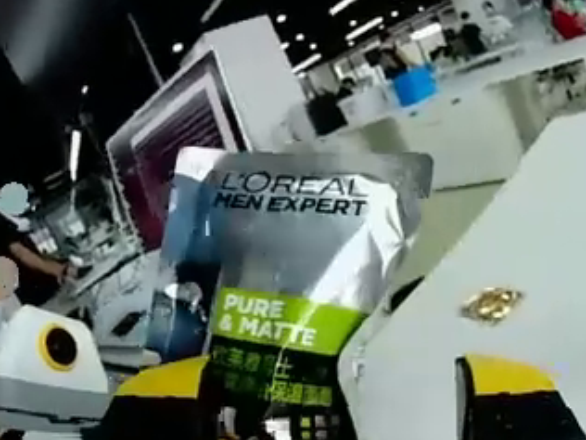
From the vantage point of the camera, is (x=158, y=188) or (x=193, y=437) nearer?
(x=193, y=437)

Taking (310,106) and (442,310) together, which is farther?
(310,106)

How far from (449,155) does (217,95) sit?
2.770 m

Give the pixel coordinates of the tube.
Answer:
[295,349]

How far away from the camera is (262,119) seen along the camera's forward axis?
171.77 inches

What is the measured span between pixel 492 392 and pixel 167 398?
0.254 ft

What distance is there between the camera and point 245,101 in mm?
4327

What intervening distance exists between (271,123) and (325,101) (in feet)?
2.902

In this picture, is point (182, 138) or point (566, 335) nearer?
point (566, 335)

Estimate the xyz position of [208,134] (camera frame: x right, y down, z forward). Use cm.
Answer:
(-11.3, -11.1, 50.5)

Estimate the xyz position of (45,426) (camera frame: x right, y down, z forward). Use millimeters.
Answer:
(-135, 111, 158)

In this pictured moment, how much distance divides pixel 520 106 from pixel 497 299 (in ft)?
9.486

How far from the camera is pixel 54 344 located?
0.627 ft

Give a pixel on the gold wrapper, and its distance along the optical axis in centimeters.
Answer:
[490, 303], 42.7 centimeters

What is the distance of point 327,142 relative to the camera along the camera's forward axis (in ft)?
12.345

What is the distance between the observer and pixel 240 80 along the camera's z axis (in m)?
4.328

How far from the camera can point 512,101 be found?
2602 mm

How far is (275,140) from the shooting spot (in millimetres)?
4389

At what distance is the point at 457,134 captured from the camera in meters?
2.745
